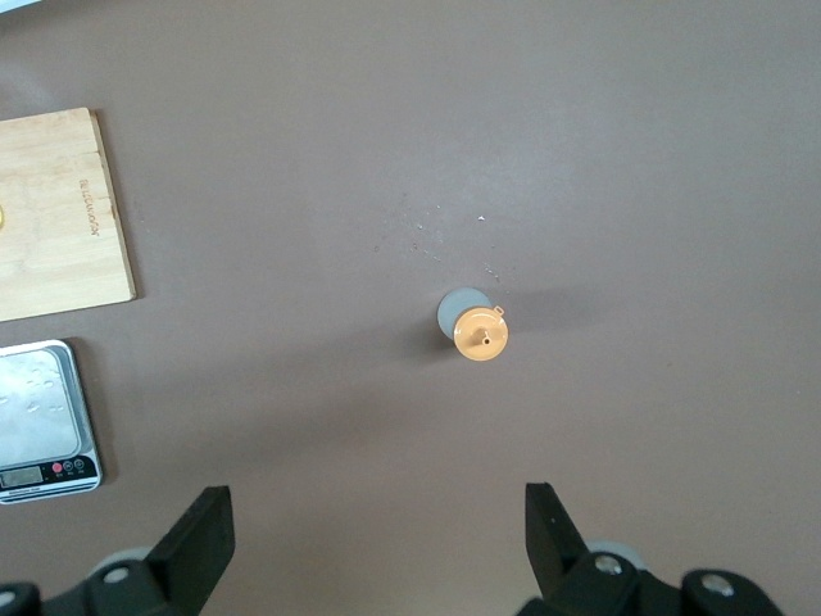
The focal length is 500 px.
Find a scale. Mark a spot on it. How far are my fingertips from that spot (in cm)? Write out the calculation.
Where the fingertips would meet: pixel (380, 490), depth ~ 16.4 cm
Scale: pixel (49, 458), depth ~ 63.2 cm
Forward = object depth - fingertip depth = 63.2 - 16.4 = 46.8 cm
Right of the fingertips ~ -45.8 cm
Down from the fingertips ~ 13.2 cm
Total distance = sqrt(forward**2 + right**2 + down**2) = sqrt(46.8**2 + (-45.8)**2 + 13.2**2) = 66.8 cm
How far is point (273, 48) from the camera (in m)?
0.61
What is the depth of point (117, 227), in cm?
61.9
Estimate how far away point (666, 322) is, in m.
0.64
